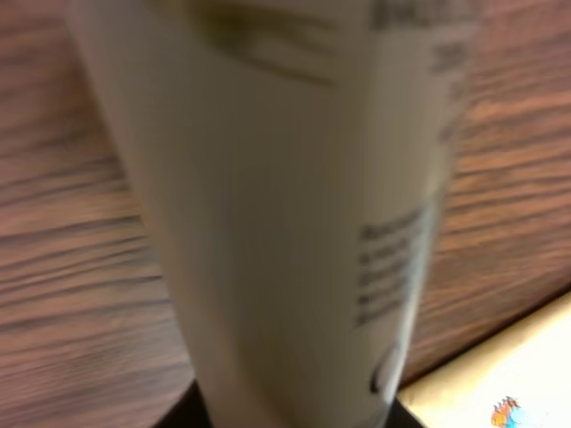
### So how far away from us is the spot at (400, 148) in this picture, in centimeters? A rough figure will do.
13

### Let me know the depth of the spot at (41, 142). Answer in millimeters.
108

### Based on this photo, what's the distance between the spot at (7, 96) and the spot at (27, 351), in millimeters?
85

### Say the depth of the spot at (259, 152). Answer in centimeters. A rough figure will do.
11

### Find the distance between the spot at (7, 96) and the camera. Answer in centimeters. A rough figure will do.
10

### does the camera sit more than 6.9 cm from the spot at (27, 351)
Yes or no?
yes

